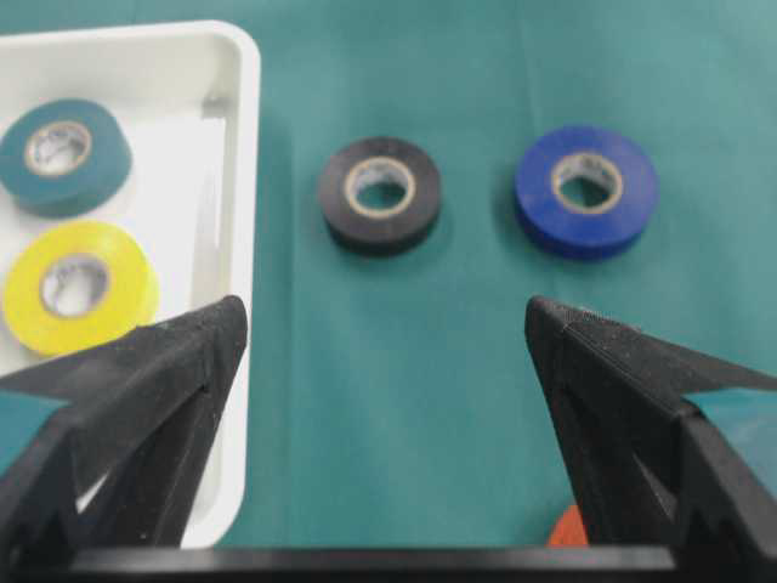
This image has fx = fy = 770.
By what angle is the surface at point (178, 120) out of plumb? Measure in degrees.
89

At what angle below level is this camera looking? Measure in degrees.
65

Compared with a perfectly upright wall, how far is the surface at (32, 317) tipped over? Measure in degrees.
87

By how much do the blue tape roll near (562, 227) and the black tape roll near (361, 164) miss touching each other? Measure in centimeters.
4.0

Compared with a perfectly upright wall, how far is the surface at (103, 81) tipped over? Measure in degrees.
12

